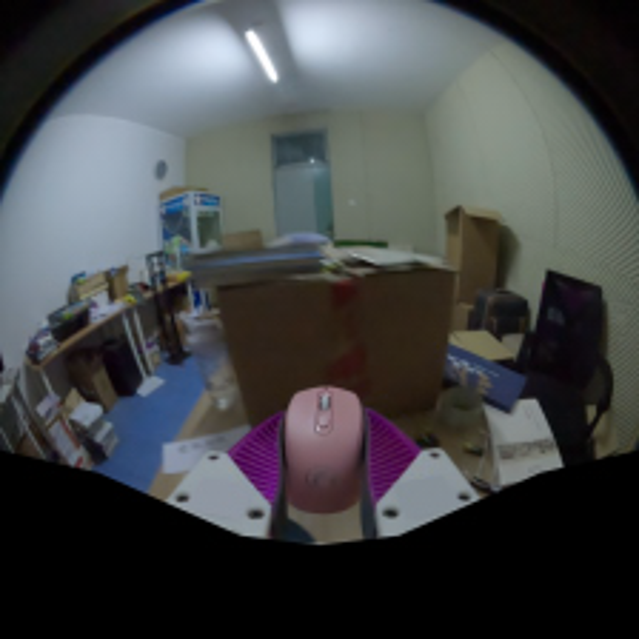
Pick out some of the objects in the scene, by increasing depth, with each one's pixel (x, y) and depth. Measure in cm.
- white paper sheet: [181, 455]; 40.3 cm
- large brown cardboard box: [377, 335]; 41.1 cm
- clear plastic bottle: [203, 338]; 49.0 cm
- blue box: [494, 383]; 49.9 cm
- tall cardboard box: [472, 232]; 167.0 cm
- blue white display cabinet: [192, 221]; 279.2 cm

